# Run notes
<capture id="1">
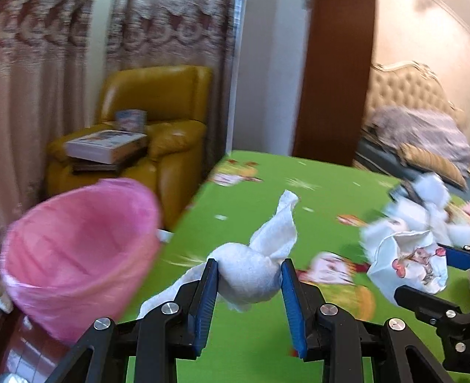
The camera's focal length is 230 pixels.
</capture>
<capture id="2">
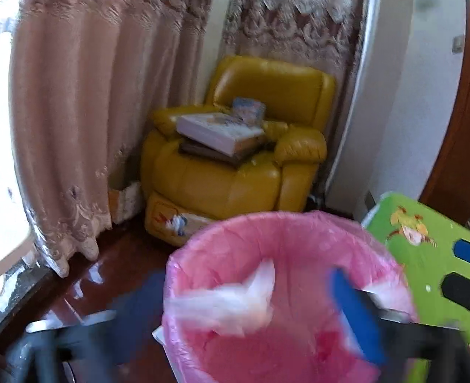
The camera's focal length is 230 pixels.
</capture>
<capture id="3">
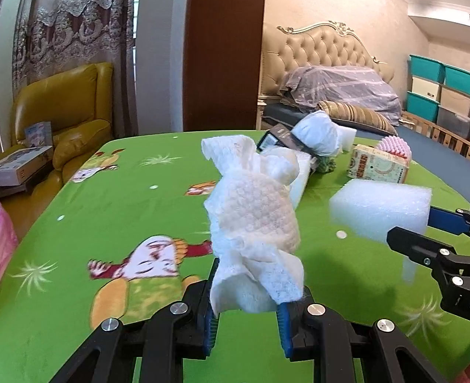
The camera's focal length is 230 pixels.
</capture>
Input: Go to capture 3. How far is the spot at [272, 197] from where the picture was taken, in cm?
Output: That's 10.3 cm.
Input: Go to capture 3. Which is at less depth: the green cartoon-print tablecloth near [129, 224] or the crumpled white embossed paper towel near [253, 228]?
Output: The crumpled white embossed paper towel is nearer the lens.
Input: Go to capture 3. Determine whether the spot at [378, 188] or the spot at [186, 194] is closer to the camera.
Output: The spot at [378, 188].
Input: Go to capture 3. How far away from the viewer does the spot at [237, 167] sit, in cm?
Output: I'd estimate 11.2 cm.
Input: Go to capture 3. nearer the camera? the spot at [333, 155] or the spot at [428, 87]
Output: Pretty sure it's the spot at [333, 155].
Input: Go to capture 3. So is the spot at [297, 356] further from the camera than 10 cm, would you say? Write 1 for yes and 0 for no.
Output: 0
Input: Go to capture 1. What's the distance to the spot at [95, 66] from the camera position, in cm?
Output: I'd say 131.4 cm.
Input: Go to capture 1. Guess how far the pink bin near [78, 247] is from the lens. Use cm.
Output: Somewhere near 33.6 cm.
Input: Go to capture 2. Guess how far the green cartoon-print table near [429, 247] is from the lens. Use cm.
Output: About 29.6 cm from the camera.
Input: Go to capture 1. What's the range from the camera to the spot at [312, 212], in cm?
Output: The depth is 35.8 cm.
